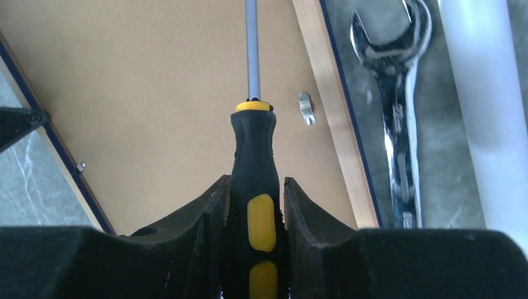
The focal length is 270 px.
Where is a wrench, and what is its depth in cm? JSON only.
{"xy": [389, 58], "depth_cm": 16.0}
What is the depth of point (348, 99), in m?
0.184
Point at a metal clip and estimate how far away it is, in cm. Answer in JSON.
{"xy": [305, 102], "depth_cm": 19.5}
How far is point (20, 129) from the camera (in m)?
0.282
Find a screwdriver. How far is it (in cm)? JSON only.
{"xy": [253, 266], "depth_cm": 10.6}
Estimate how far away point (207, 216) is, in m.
0.089
